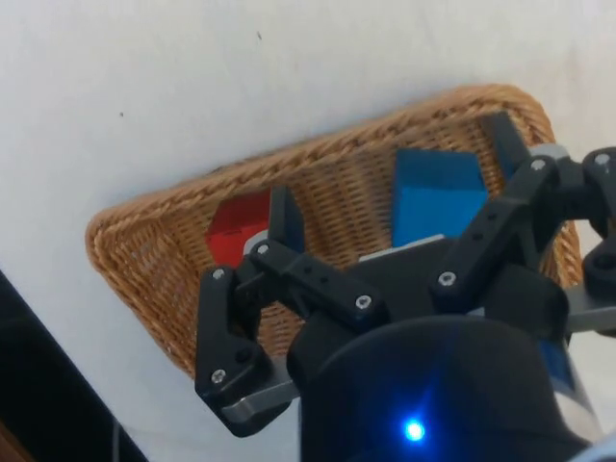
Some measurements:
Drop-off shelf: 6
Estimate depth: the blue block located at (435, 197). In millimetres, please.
338

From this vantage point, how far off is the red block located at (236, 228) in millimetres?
368

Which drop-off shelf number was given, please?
Shelf 6.

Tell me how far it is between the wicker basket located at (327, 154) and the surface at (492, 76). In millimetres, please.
117

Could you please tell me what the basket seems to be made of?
It seems to be made of woven wicker.

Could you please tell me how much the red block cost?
I'm sorry, but I can't tell its price from the photo.

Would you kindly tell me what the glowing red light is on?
The glowing light is blue, on the gripper.

